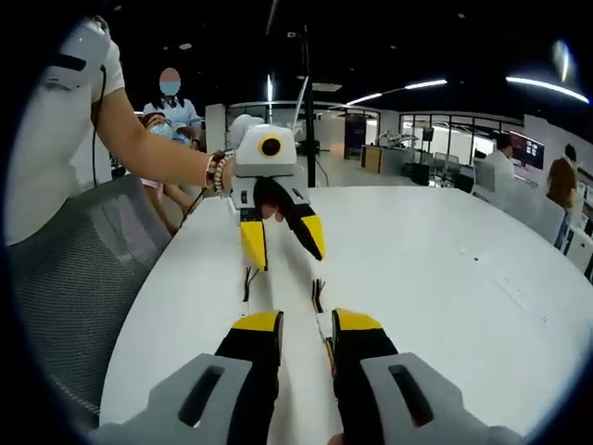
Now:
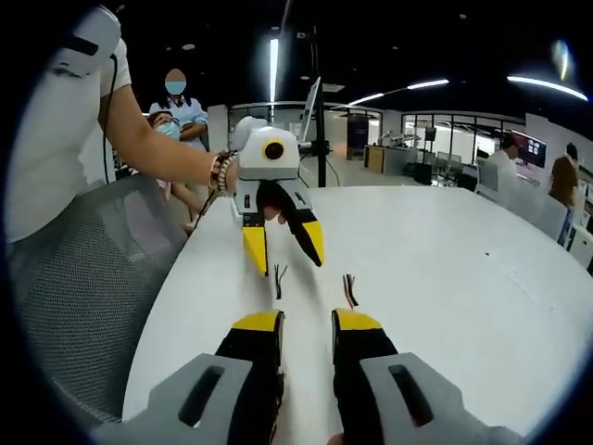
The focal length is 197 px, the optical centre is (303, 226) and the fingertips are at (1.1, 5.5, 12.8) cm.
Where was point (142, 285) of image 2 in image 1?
[129, 282]
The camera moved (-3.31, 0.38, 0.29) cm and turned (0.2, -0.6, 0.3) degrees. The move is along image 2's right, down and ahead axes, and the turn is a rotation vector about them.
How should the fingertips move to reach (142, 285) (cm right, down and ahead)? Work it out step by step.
Same point in image 1: (129, 282)
Lens distortion: too large to triangulate
Depth by eye ~ 20.8 cm
Right of the camera ~ -23.9 cm
Down from the camera ~ 8.7 cm
Offset = (right, down, depth) - fingertips = (-23.9, 8.7, 20.8) - (1.1, 5.5, 12.8) = (-25.0, 3.2, 8.0) cm
Is that point where the fingertips would close? no
